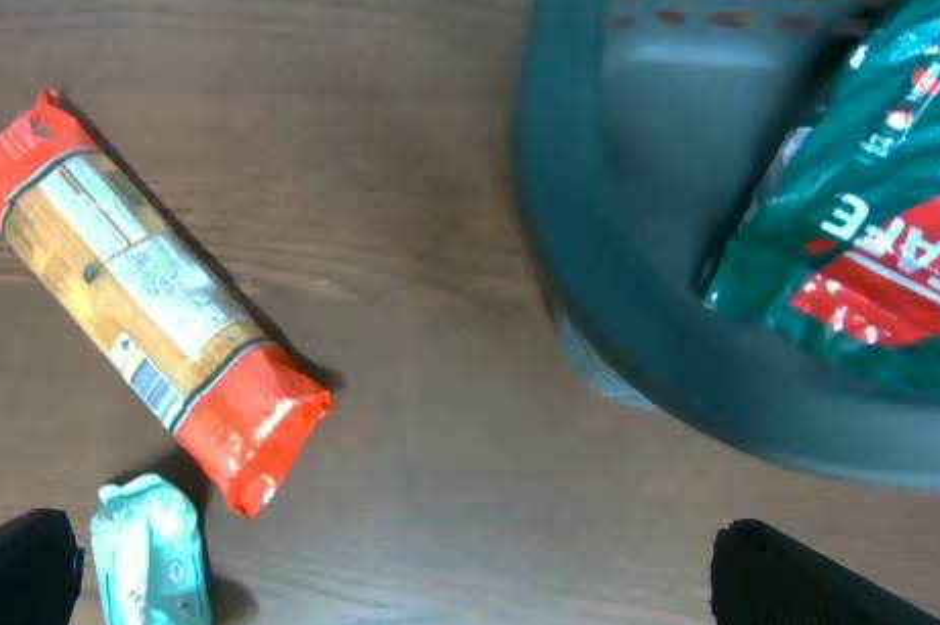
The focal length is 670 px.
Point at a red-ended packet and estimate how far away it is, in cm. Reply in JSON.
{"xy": [229, 395], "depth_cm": 37.1}
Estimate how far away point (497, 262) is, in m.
0.420
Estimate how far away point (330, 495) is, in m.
0.394
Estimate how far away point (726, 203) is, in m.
0.393
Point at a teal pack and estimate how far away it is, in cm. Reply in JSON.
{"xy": [883, 264], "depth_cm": 31.7}
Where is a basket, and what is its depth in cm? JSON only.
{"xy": [687, 37], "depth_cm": 40.5}
